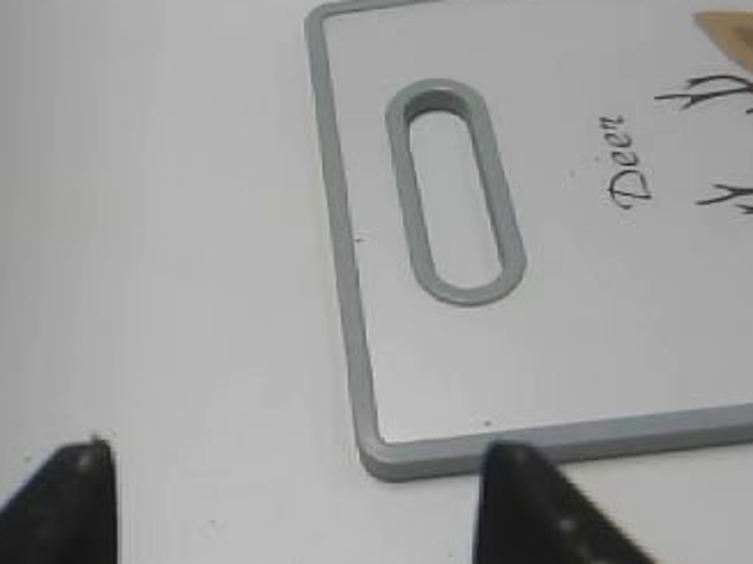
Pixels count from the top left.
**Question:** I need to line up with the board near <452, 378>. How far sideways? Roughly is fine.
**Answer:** 0.06 m right

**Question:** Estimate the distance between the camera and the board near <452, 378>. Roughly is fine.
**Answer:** 0.37 m

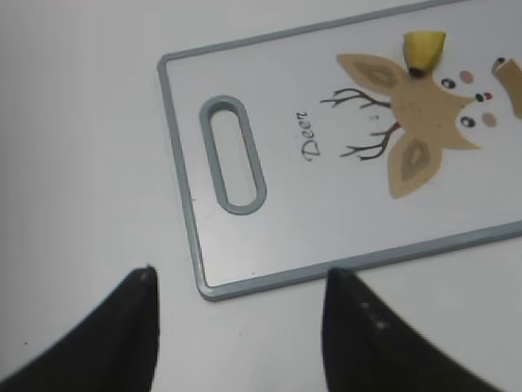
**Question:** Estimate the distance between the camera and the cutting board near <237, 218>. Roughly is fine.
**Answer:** 0.39 m

